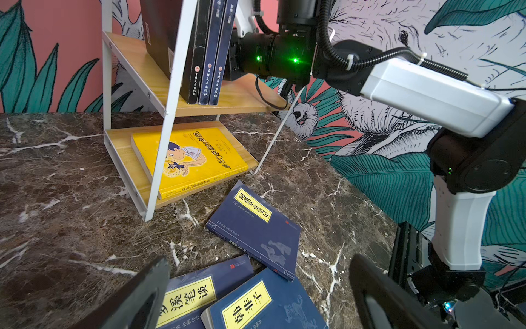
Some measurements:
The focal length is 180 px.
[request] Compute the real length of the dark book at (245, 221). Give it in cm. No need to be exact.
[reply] 18 cm.
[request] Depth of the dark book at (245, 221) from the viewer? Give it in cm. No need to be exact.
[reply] 39 cm.
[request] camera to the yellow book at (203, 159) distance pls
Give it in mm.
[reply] 409 mm.
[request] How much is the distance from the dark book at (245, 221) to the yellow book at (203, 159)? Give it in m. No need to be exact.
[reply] 0.15 m.
